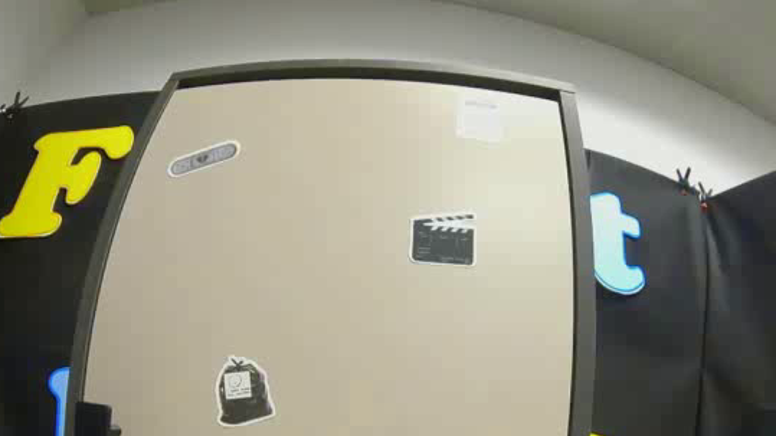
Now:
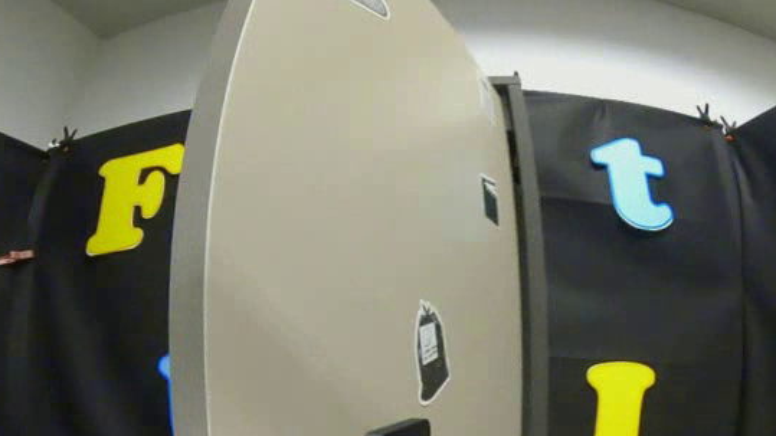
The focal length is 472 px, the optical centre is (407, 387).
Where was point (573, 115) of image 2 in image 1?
hidden
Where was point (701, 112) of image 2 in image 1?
[681, 176]
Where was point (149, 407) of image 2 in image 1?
[27, 421]
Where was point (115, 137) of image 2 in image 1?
[64, 110]
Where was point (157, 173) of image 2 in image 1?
[95, 155]
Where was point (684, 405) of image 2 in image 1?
out of view
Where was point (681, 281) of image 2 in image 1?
[643, 349]
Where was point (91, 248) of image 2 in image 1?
[2, 229]
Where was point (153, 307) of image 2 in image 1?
[53, 307]
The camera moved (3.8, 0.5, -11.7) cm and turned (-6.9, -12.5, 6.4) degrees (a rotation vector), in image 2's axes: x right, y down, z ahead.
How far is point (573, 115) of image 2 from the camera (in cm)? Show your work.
In image 1: hidden, so can't triangulate
Depth ~ 78.4 cm
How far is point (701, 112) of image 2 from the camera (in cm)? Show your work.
In image 1: (681, 176)
Lens distortion: too large to triangulate
Depth ~ 73.9 cm
